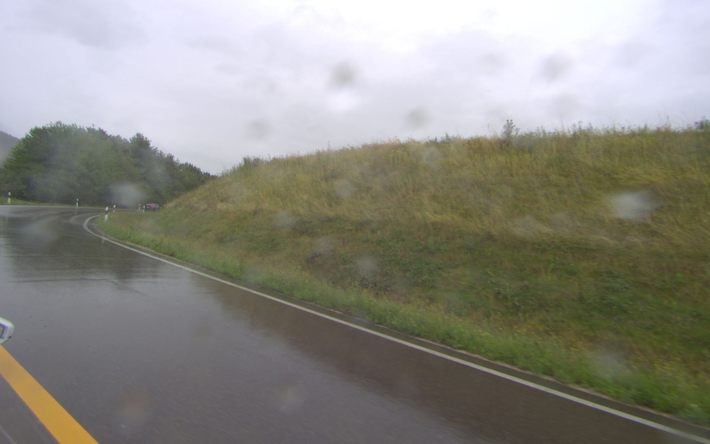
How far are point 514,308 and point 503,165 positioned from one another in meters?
7.46

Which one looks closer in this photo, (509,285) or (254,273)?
(509,285)

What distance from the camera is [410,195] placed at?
1418cm

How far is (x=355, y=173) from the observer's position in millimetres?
17915

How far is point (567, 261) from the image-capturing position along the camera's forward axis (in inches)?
358

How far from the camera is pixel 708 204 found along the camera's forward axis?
9428mm

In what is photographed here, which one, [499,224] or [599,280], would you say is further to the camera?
[499,224]

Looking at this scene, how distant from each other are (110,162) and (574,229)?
73.0 meters

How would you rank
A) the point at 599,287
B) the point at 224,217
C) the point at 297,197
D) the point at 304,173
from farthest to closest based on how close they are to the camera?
the point at 304,173
the point at 224,217
the point at 297,197
the point at 599,287

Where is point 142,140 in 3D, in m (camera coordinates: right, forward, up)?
(-43.92, 74.76, 18.01)

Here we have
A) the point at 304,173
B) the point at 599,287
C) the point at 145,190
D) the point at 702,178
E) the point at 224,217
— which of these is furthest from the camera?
the point at 145,190

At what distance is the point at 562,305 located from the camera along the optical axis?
8.00 m

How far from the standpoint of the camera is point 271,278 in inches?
357

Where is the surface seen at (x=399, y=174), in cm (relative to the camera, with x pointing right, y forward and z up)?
(178, 1514, 230)

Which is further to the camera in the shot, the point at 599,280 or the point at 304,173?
the point at 304,173

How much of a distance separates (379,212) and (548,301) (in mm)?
6986

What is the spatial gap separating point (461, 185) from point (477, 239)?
3725 millimetres

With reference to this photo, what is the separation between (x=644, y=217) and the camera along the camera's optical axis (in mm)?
9679

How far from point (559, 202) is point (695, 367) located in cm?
602

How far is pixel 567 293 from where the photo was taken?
8243 mm

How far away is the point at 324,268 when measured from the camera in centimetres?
1161

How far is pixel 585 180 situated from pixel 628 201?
180 cm

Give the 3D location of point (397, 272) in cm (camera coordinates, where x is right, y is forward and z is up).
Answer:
(118, 1048, -113)
